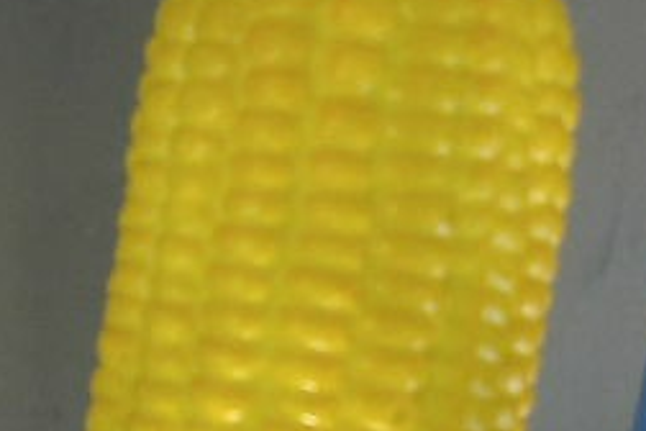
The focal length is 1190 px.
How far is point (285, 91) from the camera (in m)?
0.127
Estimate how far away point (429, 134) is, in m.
0.125
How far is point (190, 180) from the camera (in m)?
0.130
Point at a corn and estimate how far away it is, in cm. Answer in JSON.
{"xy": [352, 139], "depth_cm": 12.5}
